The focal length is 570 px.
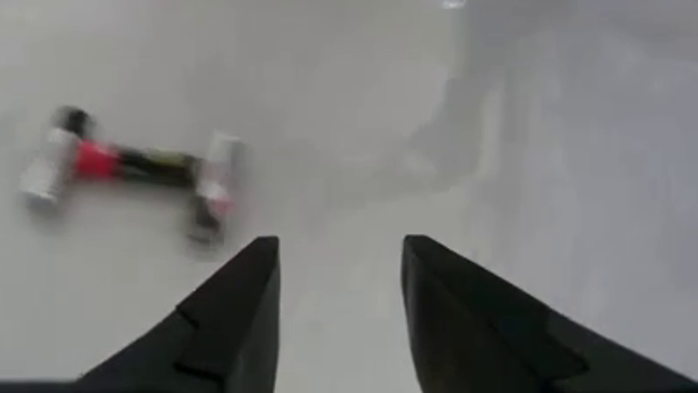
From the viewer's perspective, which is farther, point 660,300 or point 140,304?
point 660,300

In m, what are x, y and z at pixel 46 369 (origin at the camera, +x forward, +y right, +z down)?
(0.181, -0.100, 0.057)

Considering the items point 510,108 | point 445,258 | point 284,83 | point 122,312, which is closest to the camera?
point 445,258

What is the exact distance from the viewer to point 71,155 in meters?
0.220

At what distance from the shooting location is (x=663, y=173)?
304 millimetres

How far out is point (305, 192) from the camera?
24.8cm

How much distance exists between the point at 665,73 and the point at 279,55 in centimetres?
23.4

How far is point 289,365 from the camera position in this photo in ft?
0.659

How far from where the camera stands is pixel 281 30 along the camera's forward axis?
12.34 inches

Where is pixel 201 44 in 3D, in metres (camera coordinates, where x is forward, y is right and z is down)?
(0.293, -0.078, -0.081)

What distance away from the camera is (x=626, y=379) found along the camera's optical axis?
0.061 m

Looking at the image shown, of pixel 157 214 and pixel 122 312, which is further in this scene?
pixel 157 214

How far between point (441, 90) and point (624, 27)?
160 millimetres

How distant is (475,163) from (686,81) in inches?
6.67

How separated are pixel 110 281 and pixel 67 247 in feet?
0.074

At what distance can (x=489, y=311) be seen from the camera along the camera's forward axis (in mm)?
77

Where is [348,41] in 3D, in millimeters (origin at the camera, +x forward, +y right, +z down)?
(318, -1, -87)

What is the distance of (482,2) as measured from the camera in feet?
1.217

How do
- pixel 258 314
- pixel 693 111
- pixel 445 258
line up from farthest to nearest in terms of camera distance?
pixel 693 111, pixel 445 258, pixel 258 314

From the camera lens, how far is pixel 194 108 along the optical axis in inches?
10.41

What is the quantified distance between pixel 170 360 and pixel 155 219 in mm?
174

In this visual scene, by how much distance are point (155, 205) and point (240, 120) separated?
0.202 ft
